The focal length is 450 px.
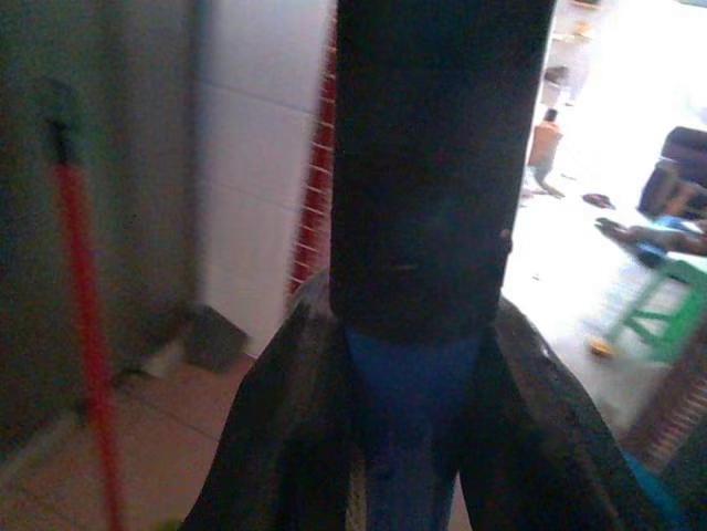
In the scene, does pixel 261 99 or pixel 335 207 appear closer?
pixel 335 207

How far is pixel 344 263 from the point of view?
0.210 ft

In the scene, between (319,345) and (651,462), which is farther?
(651,462)

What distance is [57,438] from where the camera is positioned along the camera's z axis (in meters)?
0.930

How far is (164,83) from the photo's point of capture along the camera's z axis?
35.73 inches

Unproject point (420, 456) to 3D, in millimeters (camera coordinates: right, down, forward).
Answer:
(11, 33, 74)

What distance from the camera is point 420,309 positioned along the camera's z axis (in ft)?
0.203

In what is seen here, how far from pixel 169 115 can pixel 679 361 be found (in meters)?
1.260

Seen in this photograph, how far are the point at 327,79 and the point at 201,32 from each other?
0.328m

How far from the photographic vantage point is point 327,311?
7.0cm

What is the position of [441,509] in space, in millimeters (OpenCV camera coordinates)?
(16, 46, 82)

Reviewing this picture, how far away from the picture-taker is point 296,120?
0.988 meters

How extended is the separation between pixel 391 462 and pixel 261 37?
1.043 meters

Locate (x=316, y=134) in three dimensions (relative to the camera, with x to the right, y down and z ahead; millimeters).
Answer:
(-89, -278, 980)

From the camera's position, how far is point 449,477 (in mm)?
78

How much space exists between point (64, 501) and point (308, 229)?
0.734 meters

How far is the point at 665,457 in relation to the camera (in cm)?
96.8

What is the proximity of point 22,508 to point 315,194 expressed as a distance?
2.755ft

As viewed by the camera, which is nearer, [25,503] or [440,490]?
[440,490]

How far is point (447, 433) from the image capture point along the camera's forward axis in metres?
0.072
